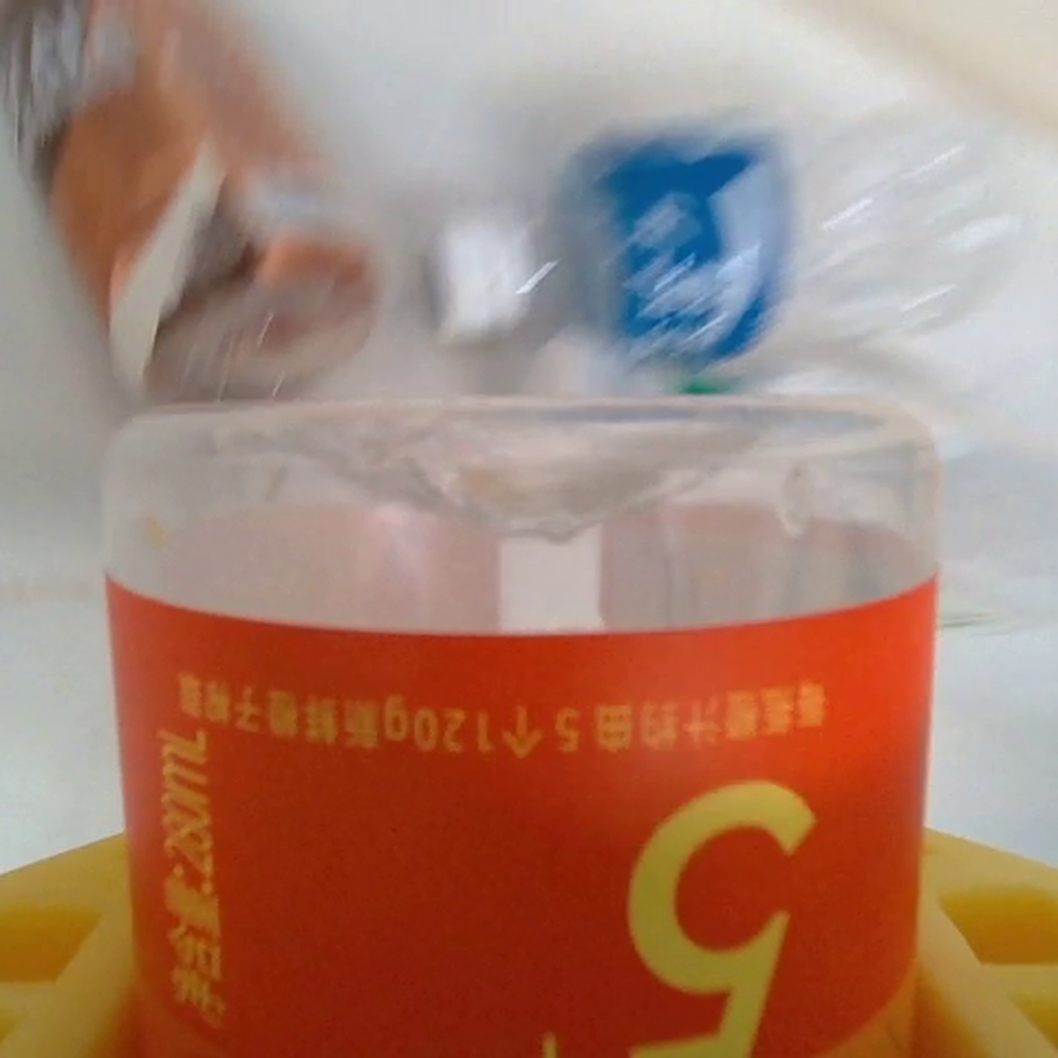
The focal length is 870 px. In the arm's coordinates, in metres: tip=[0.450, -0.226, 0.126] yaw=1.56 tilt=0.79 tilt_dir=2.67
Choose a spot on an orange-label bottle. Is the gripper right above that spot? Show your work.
Orange-label bottle: at (525, 662)
Spot straight below the gripper: (311, 792)
Error right in the image ~ -0.020 m, ignoring height (the point only appears right of the landing spot because of the viewpoint)
Error up in the image ~ 0.017 m
Image right, in the arm's axes = (cos(yaw), sin(yaw)) = (cos(1.56), sin(1.56)) = (0.011, 1.000)
Image up, in the arm's axes = (-sin(yaw), cos(yaw)) = (-1.000, 0.011)
Move = error right * image right + error up * image up = -0.020 * (0.011, 1.000) + 0.017 * (-1.000, 0.011) = (-0.017, -0.020) m
Goal = tip + move = (0.450, -0.226) + (-0.017, -0.020) = (0.433, -0.246) m
Length of the move = sqrt((-0.017)**2 + (-0.020)**2) = 0.026 m
Lined up (within 0.02 m)? 0.026 >= 0.02, so no
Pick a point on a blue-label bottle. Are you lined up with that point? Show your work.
Blue-label bottle: at (677, 243)
Spot straight below the gripper: (311, 792)
Error right in the image ~ 0.074 m
Error up in the image ~ 0.132 m
Image right, in the arm's axes = (cos(yaw), sin(yaw)) = (cos(1.56), sin(1.56)) = (0.011, 1.000)
Image up, in the arm's axes = (-sin(yaw), cos(yaw)) = (-1.000, 0.011)
Move = error right * image right + error up * image up = 0.074 * (0.011, 1.000) + 0.132 * (-1.000, 0.011) = (-0.131, 0.075) m
Goal = tip + move = (0.450, -0.226) + (-0.131, 0.075) = (0.319, -0.151) m
Length of the move = sqrt((-0.131)**2 + 0.075**2) = 0.151 m
Lined up (within 0.02 m)? 0.151 >= 0.02, so no
